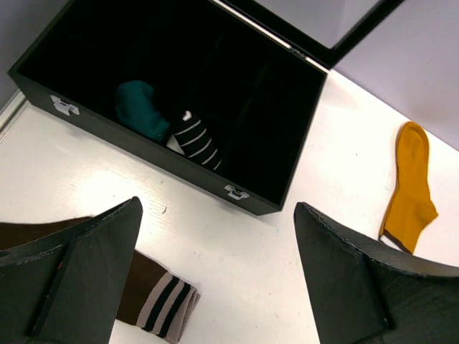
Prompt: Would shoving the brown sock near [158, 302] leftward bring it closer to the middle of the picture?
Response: no

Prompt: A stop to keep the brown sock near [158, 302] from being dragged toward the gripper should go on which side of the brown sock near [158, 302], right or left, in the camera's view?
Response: right

